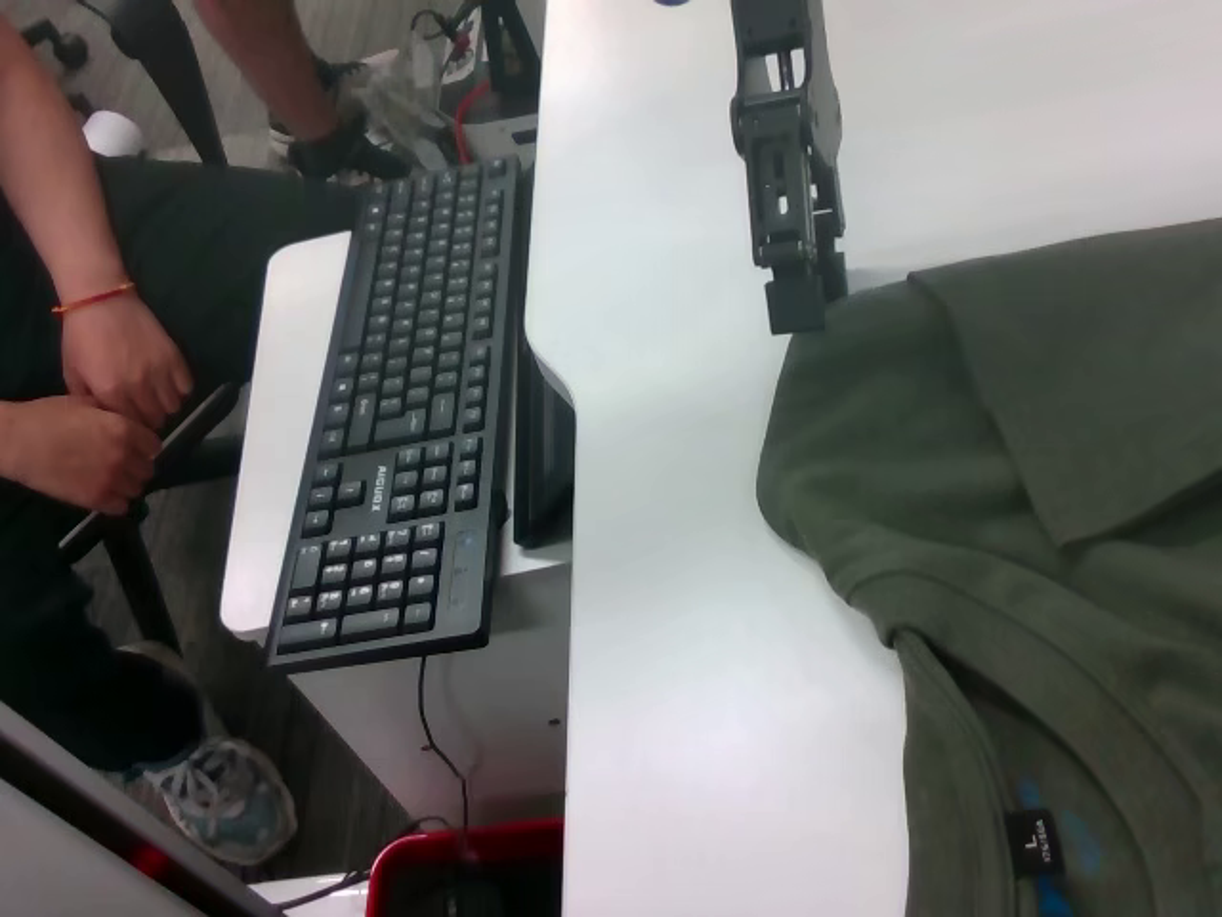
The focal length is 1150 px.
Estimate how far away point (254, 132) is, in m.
2.026
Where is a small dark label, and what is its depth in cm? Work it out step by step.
Position in the image: (1028, 830)
Edge pixels: (1011, 847), (1058, 839)
Size in the image = sqrt((1058 - 1011)^2 + (847 - 839)^2) = 48 px
Real size ≈ 1.2 cm
Depth = focal length * real size / size in the image = 1150 * 1.2 / 48 = 28.8 cm
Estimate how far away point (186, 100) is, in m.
1.121
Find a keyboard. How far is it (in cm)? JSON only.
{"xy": [388, 574], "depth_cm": 65.8}
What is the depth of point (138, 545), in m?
1.343
